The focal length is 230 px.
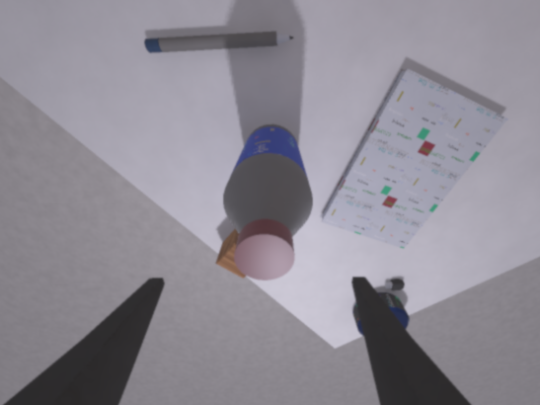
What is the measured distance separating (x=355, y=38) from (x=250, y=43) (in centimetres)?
10.2

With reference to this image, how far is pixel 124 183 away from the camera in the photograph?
52.85 inches

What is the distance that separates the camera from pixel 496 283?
1677 mm

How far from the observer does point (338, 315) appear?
0.42 m

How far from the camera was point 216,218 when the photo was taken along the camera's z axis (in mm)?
319

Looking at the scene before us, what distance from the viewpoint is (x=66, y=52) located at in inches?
8.94

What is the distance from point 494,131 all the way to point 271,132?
247mm

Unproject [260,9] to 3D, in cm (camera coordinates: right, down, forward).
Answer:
(-0.9, -17.7, 20.3)

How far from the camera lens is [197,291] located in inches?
70.04

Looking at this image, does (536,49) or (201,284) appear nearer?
(536,49)

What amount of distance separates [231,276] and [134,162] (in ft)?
5.00

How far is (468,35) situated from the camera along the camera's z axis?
0.674ft

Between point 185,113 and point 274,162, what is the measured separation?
15.9cm

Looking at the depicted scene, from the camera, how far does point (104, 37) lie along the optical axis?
0.719 feet

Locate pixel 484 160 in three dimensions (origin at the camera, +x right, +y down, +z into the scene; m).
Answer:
(0.263, -0.052, 0.266)

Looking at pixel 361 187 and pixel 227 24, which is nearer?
pixel 227 24
